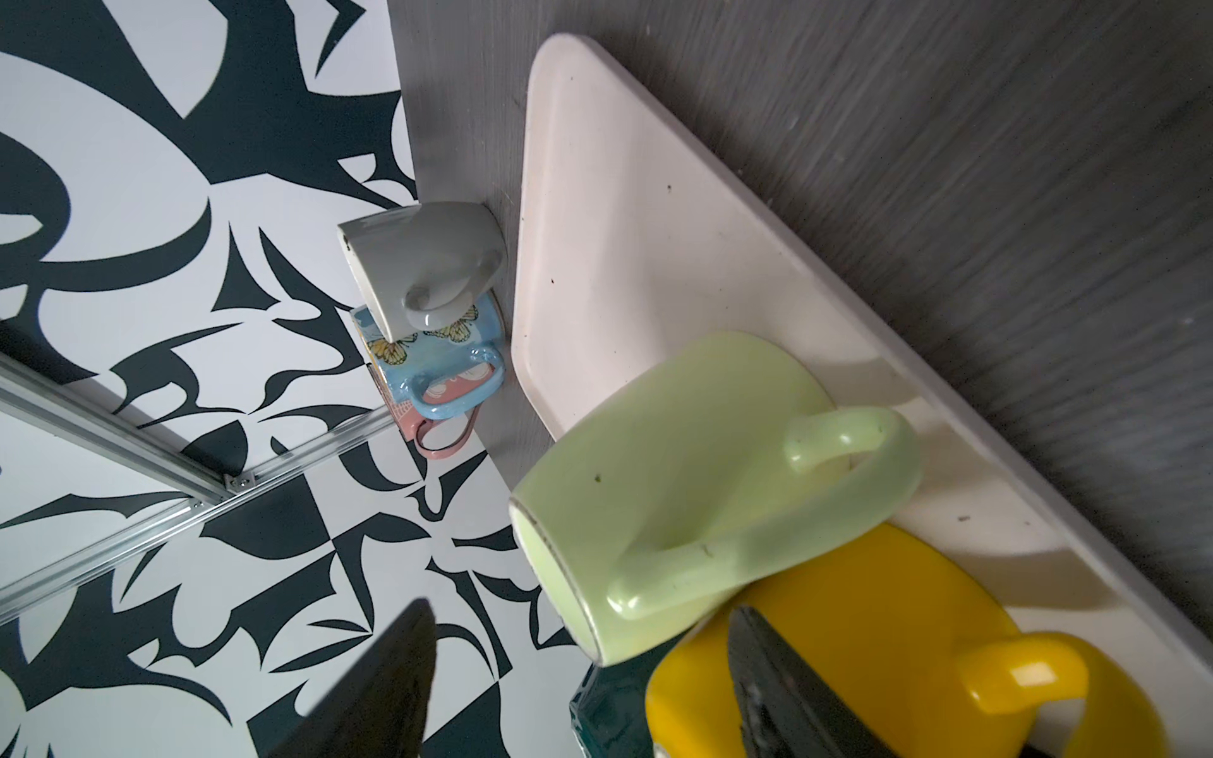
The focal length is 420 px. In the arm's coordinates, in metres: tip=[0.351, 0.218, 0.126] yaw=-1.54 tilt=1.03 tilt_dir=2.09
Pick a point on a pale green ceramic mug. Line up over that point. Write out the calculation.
Pale green ceramic mug: pixel (697, 487)
Going straight down, the gripper lands at: (680, 550)
Gap right in the picture ≈ -0.011 m, ignoring height (the point only appears right of the landing spot because of the viewpoint)
Gap up in the picture ≈ -0.007 m, ignoring height (the point only appears above the landing spot because of the viewpoint)
Picture right, in the arm's axes = (cos(yaw), sin(yaw)) = (cos(-1.54), sin(-1.54)) = (0.031, -1.000)
Picture up, in the arm's axes = (-sin(yaw), cos(yaw)) = (1.000, 0.031)
Move = gap right × picture right + gap up × picture up = -0.011 × (0.031, -1.000) + (-0.007) × (1.000, 0.031) = (-0.007, 0.011) m
Target = tip + move = (0.351, 0.218) + (-0.007, 0.011) = (0.344, 0.229) m
Distance to move = √((-0.007)² + 0.011²) = 0.013 m
Lined up to begin with (within 0.02 m)? 0.013 < 0.02, so yes
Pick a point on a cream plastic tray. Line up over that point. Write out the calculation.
Cream plastic tray: pixel (659, 259)
Going straight down, the gripper lands at: (680, 550)
Gap right in the picture ≈ -0.096 m
Gap up in the picture ≈ -0.006 m, ignoring height (the point only appears above the landing spot because of the viewpoint)
Picture right, in the arm's axes = (cos(yaw), sin(yaw)) = (cos(-1.54), sin(-1.54)) = (0.031, -1.000)
Picture up, in the arm's axes = (-sin(yaw), cos(yaw)) = (1.000, 0.031)
Move = gap right × picture right + gap up × picture up = -0.096 × (0.031, -1.000) + (-0.006) × (1.000, 0.031) = (-0.009, 0.096) m
Target = tip + move = (0.351, 0.218) + (-0.009, 0.096) = (0.342, 0.314) m
Distance to move = √((-0.009)² + 0.096²) = 0.096 m
Lined up to begin with (within 0.02 m)? 0.096 ≥ 0.02, so no
